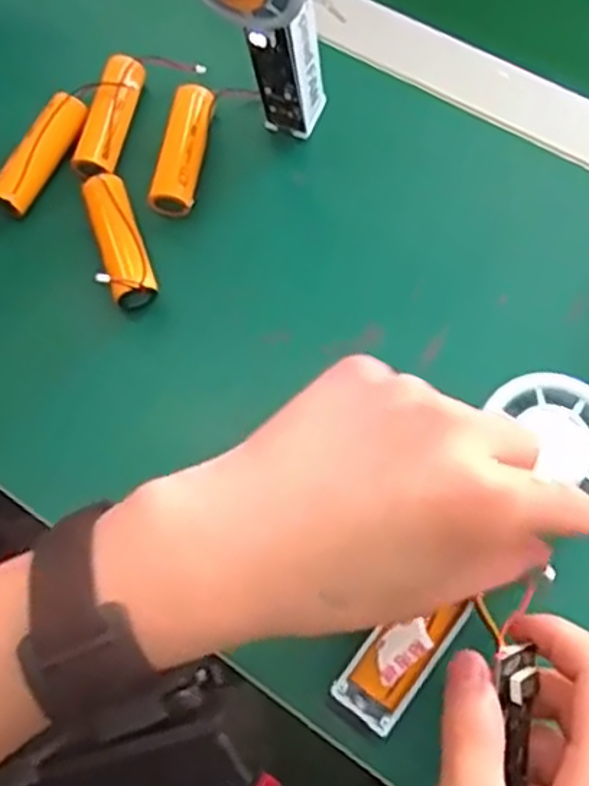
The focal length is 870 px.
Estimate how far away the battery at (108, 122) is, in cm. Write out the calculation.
Opposite edges: (129, 55), (87, 176)
Real size ~ 6.9 cm
Size in pixels = sqrt((129 - 87)**2 + (176 - 55)**2) = 128 px
Distance from the camera = focal length * real size / size in pixels = 870 * 6.9 / 128 = 46.9 cm
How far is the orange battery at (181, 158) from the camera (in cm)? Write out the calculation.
Opposite edges: (199, 84), (166, 215)
Real size ~ 7.3 cm
Size in pixels = sqrt((199 - 166)**2 + (215 - 84)**2) = 135 px
Distance from the camera = focal length * real size / size in pixels = 870 * 7.3 / 135 = 47.0 cm
